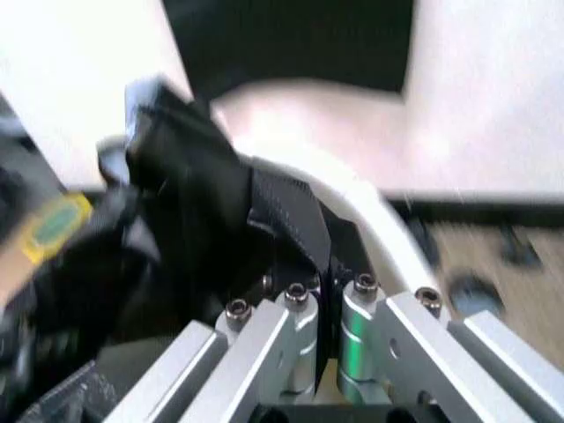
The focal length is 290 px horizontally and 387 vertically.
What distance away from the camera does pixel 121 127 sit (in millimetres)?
545

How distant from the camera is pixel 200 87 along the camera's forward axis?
16.53 inches

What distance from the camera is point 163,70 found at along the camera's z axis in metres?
0.457

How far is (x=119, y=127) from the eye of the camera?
54.6 cm

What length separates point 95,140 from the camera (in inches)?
22.78

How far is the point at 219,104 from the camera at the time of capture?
471mm

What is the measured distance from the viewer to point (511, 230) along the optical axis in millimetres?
464

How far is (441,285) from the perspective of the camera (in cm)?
43.8

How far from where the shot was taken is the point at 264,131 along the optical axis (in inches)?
18.93
